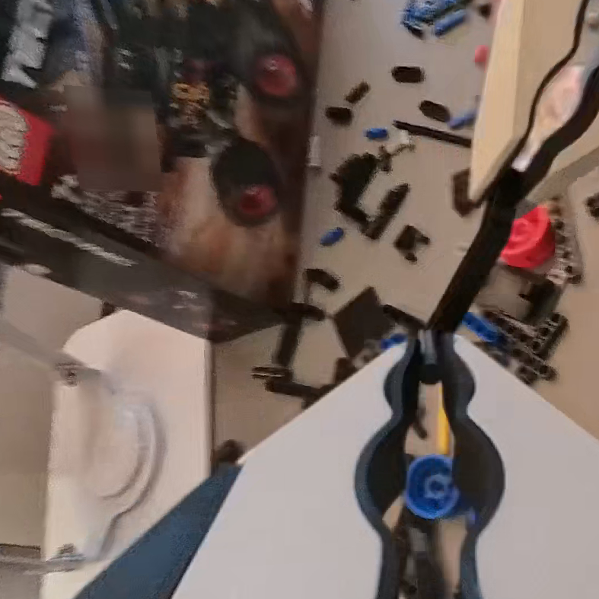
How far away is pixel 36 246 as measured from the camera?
0.328 metres

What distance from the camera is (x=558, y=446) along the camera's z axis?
89 mm

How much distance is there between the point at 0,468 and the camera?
1.846 feet

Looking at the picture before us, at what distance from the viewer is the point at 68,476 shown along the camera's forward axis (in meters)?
0.485

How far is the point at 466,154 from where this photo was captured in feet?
1.151

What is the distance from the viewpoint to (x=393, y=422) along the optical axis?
10.0 centimetres
